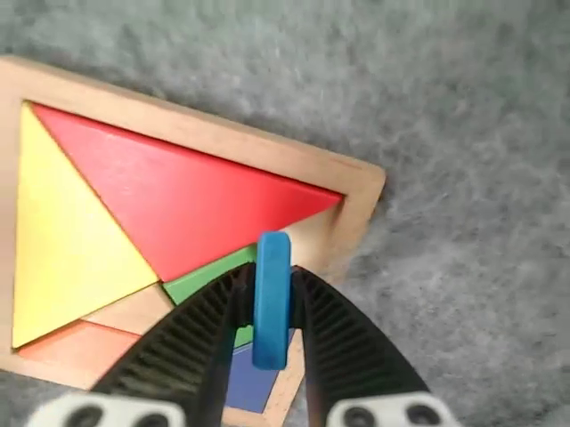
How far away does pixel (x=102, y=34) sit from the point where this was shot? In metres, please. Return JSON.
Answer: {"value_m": 0.123}
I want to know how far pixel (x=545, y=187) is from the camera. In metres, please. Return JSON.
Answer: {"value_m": 0.136}
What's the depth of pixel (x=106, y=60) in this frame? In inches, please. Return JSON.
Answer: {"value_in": 5.0}
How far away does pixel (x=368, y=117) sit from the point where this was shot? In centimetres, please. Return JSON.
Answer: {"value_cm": 13.0}
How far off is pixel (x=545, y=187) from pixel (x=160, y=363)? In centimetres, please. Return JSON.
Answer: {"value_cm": 13.1}
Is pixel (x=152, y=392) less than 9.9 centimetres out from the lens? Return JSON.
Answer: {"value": true}
